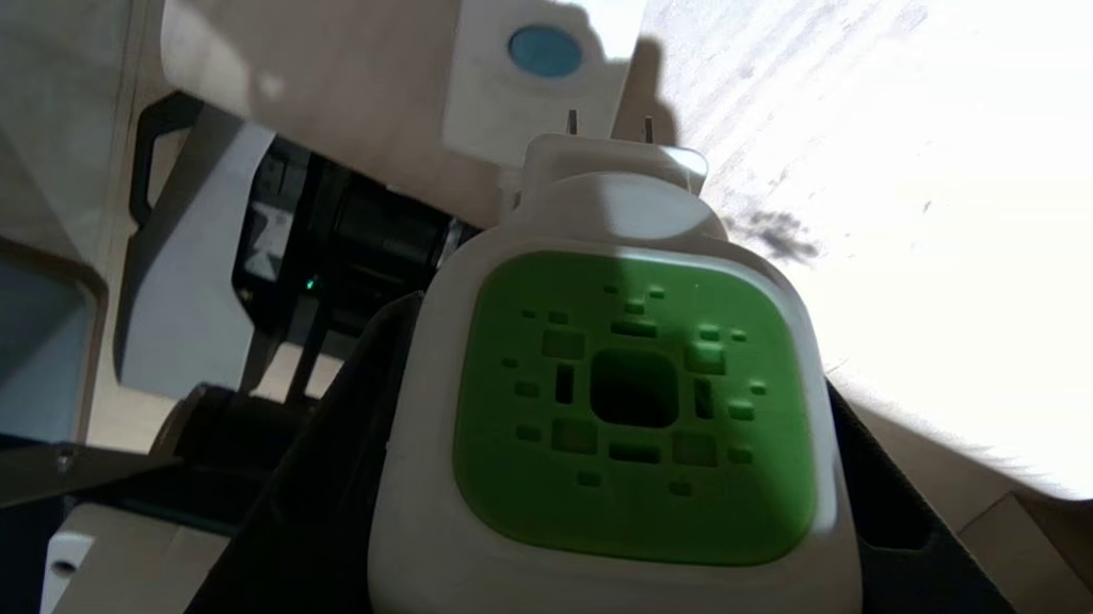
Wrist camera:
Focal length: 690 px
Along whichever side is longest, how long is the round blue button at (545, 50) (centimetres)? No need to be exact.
around 2 centimetres
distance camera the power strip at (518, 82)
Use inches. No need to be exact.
around 9 inches
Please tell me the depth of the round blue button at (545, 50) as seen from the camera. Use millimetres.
around 216 millimetres
